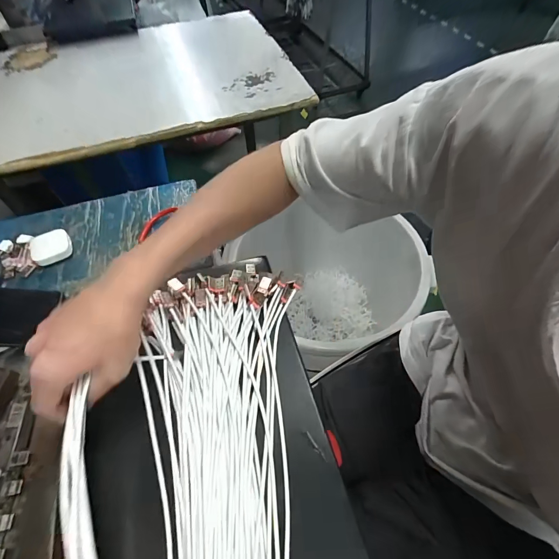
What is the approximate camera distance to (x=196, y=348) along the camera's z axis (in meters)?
0.36

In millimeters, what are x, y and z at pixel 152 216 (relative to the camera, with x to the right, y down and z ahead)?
(-193, -97, 500)

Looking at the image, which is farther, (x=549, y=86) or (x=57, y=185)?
(x=57, y=185)

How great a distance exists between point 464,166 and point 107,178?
132.7 cm

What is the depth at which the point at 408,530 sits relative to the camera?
0.40 metres

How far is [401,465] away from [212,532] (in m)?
0.34

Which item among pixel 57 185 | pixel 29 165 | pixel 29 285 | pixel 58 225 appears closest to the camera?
pixel 29 285

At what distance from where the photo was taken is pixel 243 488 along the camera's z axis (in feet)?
0.95

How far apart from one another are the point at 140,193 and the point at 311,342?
0.45 meters

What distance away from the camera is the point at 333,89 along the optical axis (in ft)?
6.30

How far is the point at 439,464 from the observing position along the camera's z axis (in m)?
0.43

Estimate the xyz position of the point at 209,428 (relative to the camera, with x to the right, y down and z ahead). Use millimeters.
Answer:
(-66, 140, 309)

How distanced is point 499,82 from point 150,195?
471 mm

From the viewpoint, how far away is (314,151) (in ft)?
1.08

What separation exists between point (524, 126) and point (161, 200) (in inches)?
18.50

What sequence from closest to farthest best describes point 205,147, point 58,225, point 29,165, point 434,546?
point 434,546, point 58,225, point 29,165, point 205,147

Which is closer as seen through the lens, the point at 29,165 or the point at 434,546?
the point at 434,546

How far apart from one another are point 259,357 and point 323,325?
893 mm

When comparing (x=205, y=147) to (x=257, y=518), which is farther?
(x=205, y=147)

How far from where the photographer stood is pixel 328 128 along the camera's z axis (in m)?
0.34

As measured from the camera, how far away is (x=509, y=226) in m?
0.25

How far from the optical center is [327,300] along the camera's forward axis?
121.6cm

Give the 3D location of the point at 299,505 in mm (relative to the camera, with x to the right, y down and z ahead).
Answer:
(29, 332, 479)
